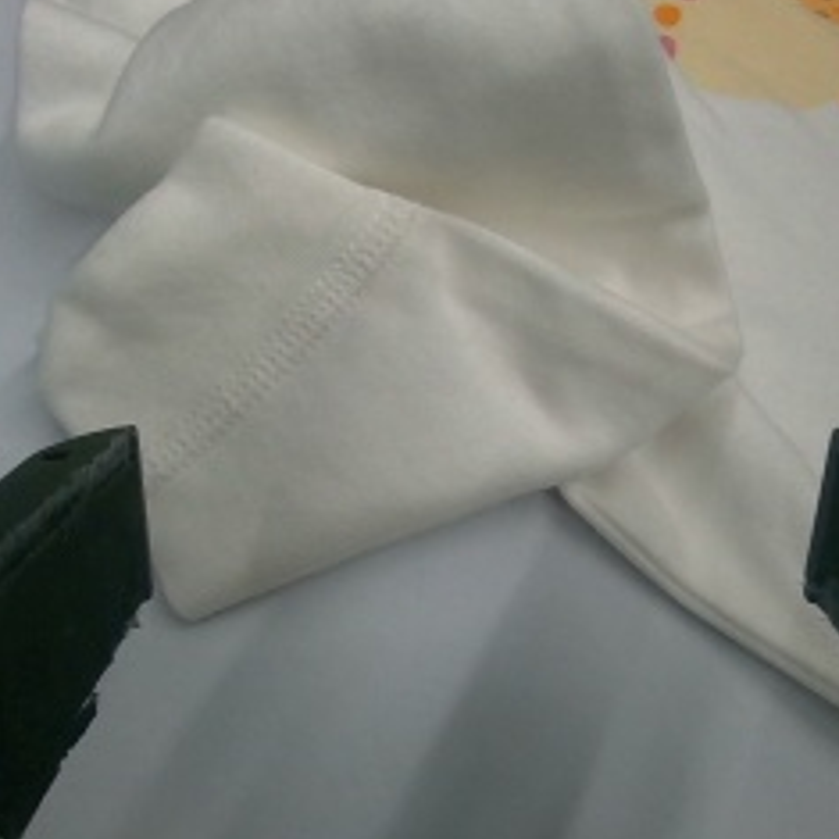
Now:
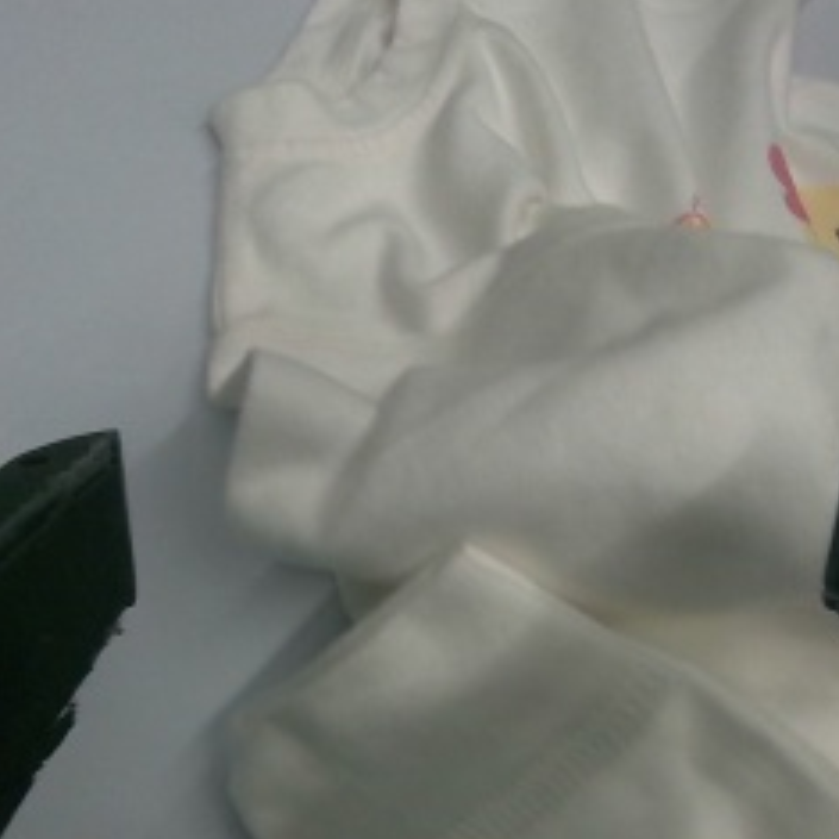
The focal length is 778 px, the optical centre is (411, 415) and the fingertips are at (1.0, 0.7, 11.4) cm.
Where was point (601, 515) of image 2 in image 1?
[333, 54]
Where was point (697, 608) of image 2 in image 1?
[456, 175]
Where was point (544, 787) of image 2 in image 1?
[310, 316]
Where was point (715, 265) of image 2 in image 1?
out of view
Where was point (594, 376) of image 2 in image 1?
out of view
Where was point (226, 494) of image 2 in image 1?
[17, 129]
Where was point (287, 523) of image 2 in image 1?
[69, 142]
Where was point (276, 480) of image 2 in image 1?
[60, 111]
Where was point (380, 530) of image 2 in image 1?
[144, 112]
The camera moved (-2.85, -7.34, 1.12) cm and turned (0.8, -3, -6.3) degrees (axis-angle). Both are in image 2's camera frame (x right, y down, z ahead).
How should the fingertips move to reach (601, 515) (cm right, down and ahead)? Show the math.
Same point in image 1: (333, 54)
Lens distortion: small
With the camera's turn undone = (333, 54) rotated by (-0.8, 3, 6.3) degrees = (413, 64)
Parallax in y = 64 - 515 = -451 px
Pixels from centre = 64 - 415 = -351 px
Depth = (focal length · move down - pixels from centre · move ahead) / parallax = (778 · (-7.34) - (-351) · 1.12) / (-451) = (-5710.52 - (-393.12)) / (-451) = -5317.4 / (-451) = 11.8 cm
Right of the camera = (x - centre x) · depth / focal length = (601 - 411) · 11.8 / 778 = 2.9 cm
Down from the camera = (y - centre y) · depth / focal length = (515 - 415) · 11.8 / 778 = 1.5 cm
From the fingertips = (right, down, depth) - fingertips = (2.9, 1.5, 11.8) - (1.0, 0.7, 11.4) = (1.9, 0.8, 0.4) cm
Would the fingertips close on that exact spot? yes
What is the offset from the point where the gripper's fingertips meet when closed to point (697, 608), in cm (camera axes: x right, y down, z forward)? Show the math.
Same point in image 1: (456, 175)
Lens distortion: small
With the camera's turn undone = (456, 175) rotated by (-0.8, 3, 6.3) degrees = (522, 194)
Parallax in y = 194 - 608 = -414 px
Pixels from centre = 194 - 415 = -221 px
Depth = (focal length · move down - pixels from centre · move ahead) / parallax = (778 · (-7.34) - (-221) · 1.12) / (-414) = (-5710.52 - (-247.52)) / (-414) = -5463 / (-414) = 13.2 cm
Right of the camera = (x - centre x) · depth / focal length = (697 - 411) · 13.2 / 778 = 4.9 cm
Down from the camera = (y - centre y) · depth / focal length = (608 - 415) · 13.2 / 778 = 3.3 cm
From the fingertips = (right, down, depth) - fingertips = (4.9, 3.3, 13.2) - (1.0, 0.7, 11.4) = (3.9, 2.6, 1.8) cm
Would the fingertips close on that exact spot? no
